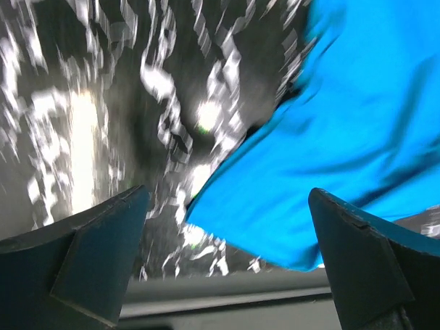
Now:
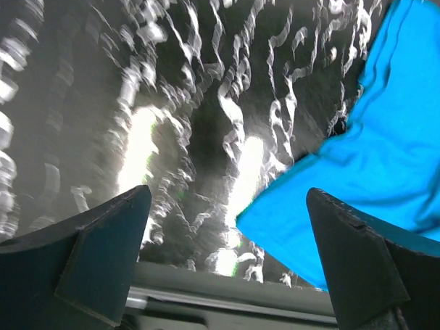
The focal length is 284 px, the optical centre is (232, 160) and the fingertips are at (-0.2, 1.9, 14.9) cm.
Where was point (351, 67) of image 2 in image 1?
[293, 16]
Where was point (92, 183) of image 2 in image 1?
out of view
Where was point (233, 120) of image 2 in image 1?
[161, 94]
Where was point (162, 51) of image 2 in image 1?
[42, 13]
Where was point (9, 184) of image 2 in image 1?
out of view
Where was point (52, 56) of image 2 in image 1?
out of view
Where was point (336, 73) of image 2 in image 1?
[276, 25]
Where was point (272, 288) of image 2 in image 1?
[240, 277]
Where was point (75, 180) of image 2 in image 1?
out of view
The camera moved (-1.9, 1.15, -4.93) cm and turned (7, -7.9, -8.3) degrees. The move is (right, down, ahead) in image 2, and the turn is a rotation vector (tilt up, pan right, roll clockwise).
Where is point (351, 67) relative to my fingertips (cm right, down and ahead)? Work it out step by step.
Same point in image 1: (293, 16)
Lens distortion: small
With the camera's turn undone = (293, 16) rotated by (-7, 7.9, 8.3) degrees = (349, 65)
Disparity in x = 349 - 351 = -2 px, too small to triangulate
Depth by eye ~ 29.2 cm
Right of the camera ~ 12.4 cm
Down from the camera ~ -9.6 cm
From the fingertips = (right, down, depth) - fingertips = (12.4, -9.6, 29.2) - (-0.2, 1.9, 14.9) = (12.6, -11.5, 14.3) cm
Between the fingers? no
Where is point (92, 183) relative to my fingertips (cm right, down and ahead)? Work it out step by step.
Same point in image 1: out of view, so can't triangulate
Depth by eye ~ 27.5 cm
Right of the camera ~ -13.7 cm
Down from the camera ~ 2.3 cm
From the fingertips = (right, down, depth) - fingertips = (-13.7, 2.3, 27.5) - (-0.2, 1.9, 14.9) = (-13.5, 0.4, 12.6) cm
Between the fingers? no
